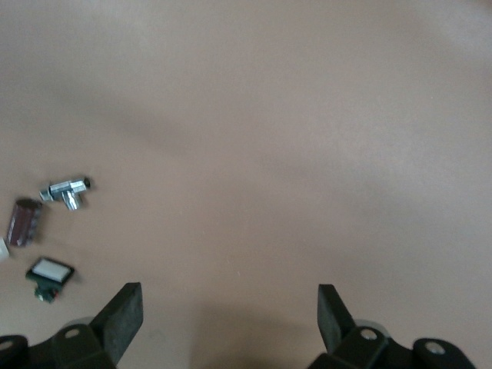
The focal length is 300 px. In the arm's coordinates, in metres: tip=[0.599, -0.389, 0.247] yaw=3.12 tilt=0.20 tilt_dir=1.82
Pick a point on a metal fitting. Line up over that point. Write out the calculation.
Metal fitting: at (65, 191)
Spot straight below the gripper: (230, 182)
Error right in the picture ≈ -0.211 m
Error up in the picture ≈ -0.002 m
Picture right, in the arm's axes = (cos(yaw), sin(yaw)) = (cos(3.12), sin(3.12)) = (-1.000, 0.022)
Picture up, in the arm's axes = (-sin(yaw), cos(yaw)) = (-0.022, -1.000)
Move = error right × picture right + error up × picture up = -0.211 × (-1.000, 0.022) + (-0.002) × (-0.022, -1.000) = (0.211, -0.003) m
New position = tip + move = (0.599, -0.389) + (0.211, -0.003) = (0.810, -0.392) m
Length of the move = √(0.211² + (-0.003)²) = 0.211 m
Lined up already (within 0.02 m)? 0.211 ≥ 0.02, so no
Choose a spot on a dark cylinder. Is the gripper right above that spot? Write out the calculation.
Dark cylinder: at (26, 211)
Spot straight below the gripper: (230, 182)
Error right in the picture ≈ -0.263 m
Error up in the picture ≈ -0.026 m
Picture right, in the arm's axes = (cos(yaw), sin(yaw)) = (cos(3.12), sin(3.12)) = (-1.000, 0.022)
Picture up, in the arm's axes = (-sin(yaw), cos(yaw)) = (-0.022, -1.000)
Move = error right × picture right + error up × picture up = -0.263 × (-1.000, 0.022) + (-0.026) × (-0.022, -1.000) = (0.264, 0.020) m
New position = tip + move = (0.599, -0.389) + (0.264, 0.020) = (0.863, -0.369) m
Length of the move = √(0.264² + 0.020²) = 0.265 m
Lined up (within 0.02 m)? 0.265 ≥ 0.02, so no
